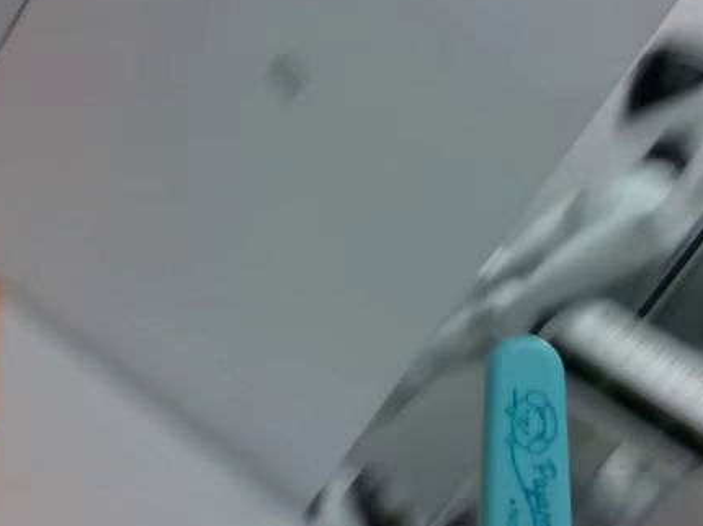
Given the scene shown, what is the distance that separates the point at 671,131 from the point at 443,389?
848 mm

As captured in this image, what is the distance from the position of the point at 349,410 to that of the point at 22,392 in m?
0.252

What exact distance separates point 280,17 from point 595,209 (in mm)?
1343

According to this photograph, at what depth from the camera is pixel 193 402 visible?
79.1 cm

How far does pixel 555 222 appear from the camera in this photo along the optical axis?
2.164 metres

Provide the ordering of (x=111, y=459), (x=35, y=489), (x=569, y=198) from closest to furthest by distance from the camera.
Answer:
(x=35, y=489) < (x=111, y=459) < (x=569, y=198)

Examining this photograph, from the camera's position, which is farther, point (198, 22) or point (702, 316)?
point (702, 316)

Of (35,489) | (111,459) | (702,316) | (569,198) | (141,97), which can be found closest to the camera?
(35,489)

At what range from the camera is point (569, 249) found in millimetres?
1897

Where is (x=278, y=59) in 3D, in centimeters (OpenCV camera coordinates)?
(-5.4, -15.2, 73.7)

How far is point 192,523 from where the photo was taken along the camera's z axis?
672 millimetres

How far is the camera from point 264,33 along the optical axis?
2.409 feet

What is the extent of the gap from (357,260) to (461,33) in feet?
0.606

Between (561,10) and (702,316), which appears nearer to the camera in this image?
(561,10)

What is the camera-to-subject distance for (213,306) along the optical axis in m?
0.776

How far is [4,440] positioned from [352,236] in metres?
0.294

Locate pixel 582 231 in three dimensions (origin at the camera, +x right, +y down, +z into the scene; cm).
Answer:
(44.0, -6.2, 194.7)

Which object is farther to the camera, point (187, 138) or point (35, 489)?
point (187, 138)

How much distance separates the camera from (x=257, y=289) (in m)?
0.772

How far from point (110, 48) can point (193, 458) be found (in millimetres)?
319

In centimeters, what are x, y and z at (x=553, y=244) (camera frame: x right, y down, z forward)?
(41.5, -3.9, 209.4)

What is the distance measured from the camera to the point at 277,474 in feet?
2.620

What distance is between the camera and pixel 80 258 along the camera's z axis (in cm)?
77.6
